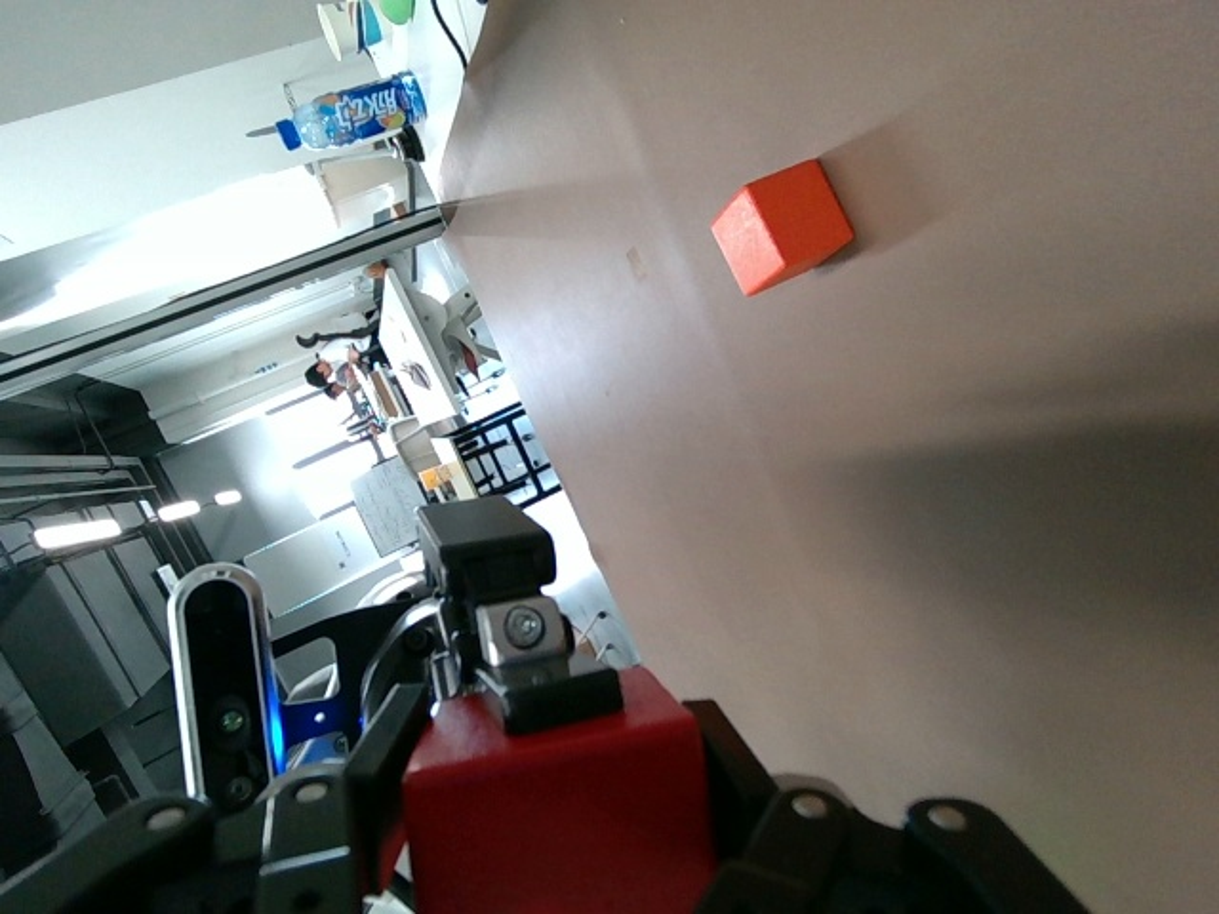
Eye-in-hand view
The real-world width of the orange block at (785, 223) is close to 67 millimeters.
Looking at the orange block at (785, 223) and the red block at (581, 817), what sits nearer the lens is the red block.
